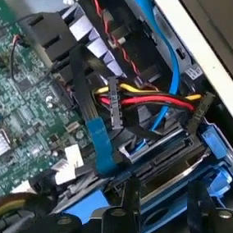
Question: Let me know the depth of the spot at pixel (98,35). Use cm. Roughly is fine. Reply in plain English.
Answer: The spot at pixel (98,35) sits 24 cm from the camera.

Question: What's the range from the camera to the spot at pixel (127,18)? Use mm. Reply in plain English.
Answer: The spot at pixel (127,18) lies at roughly 237 mm from the camera.

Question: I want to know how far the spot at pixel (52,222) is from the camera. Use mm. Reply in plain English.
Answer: From where the picture was taken, the spot at pixel (52,222) is about 105 mm away.

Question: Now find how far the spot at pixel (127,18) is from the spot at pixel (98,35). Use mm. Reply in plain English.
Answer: A straight line from the spot at pixel (98,35) to the spot at pixel (127,18) would be 25 mm long.

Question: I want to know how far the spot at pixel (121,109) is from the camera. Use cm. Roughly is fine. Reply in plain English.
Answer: Seen from the camera, the spot at pixel (121,109) lies at a depth of 15 cm.

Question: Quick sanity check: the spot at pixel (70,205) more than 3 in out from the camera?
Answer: Yes.

